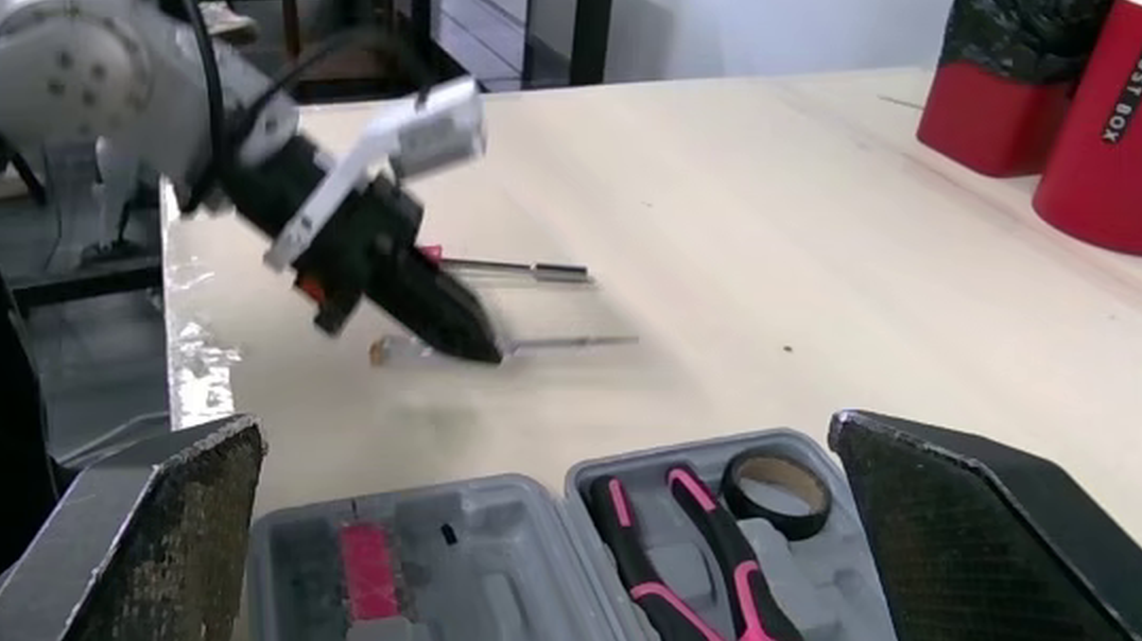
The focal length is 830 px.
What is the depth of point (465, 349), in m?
0.39
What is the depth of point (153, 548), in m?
0.07
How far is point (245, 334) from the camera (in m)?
0.46
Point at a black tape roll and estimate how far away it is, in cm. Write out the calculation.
Location: (777, 470)
Endpoints: (725, 469), (828, 514)
Size in pixels = sqrt((828 - 725)^2 + (514 - 469)^2) = 112 px
Real size: about 4.3 cm
Distance from the camera = focal length * real size / size in pixels = 830 * 4.3 / 112 = 31.9 cm
